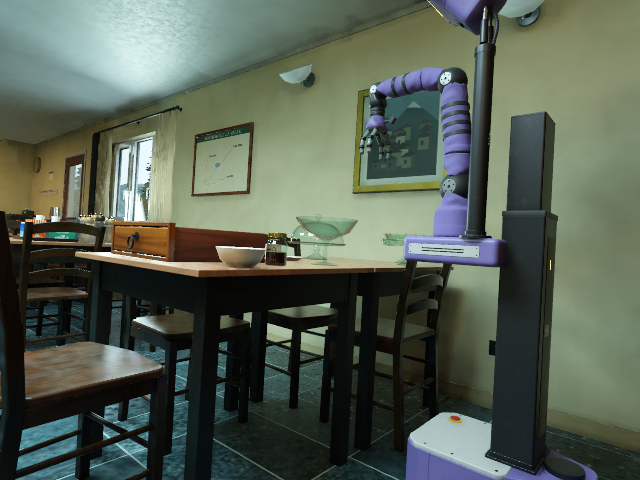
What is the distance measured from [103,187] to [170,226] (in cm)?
484.9

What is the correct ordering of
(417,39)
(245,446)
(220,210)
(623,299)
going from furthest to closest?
(220,210) → (417,39) → (623,299) → (245,446)

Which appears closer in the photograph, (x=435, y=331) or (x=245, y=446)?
(x=245, y=446)

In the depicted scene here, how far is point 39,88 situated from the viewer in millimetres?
4593

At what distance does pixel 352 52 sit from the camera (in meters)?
2.93

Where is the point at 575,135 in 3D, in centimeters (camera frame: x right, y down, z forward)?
(127.1, -52.0, 201.5)

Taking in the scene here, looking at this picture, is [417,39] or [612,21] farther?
[417,39]

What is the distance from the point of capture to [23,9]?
2.95m

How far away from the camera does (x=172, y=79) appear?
4101 mm

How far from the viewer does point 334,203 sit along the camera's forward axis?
2.98 m

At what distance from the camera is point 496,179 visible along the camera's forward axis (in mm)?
2248

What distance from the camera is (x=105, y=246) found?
8.799 feet

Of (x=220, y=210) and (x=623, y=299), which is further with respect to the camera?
(x=220, y=210)

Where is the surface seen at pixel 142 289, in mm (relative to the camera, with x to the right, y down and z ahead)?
(-567, 158, 1295)

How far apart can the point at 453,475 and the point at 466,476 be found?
0.04 metres

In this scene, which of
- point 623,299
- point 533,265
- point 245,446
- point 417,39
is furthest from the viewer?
point 417,39

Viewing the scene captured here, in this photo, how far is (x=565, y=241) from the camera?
6.631 ft

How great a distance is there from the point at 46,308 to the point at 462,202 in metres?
4.54

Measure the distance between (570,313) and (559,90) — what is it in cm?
112.8

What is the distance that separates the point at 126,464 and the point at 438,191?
6.756ft

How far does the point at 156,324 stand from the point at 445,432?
120.4 centimetres

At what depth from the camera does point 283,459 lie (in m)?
1.57

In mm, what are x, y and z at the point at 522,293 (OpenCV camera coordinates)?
(572, 151, 1145)
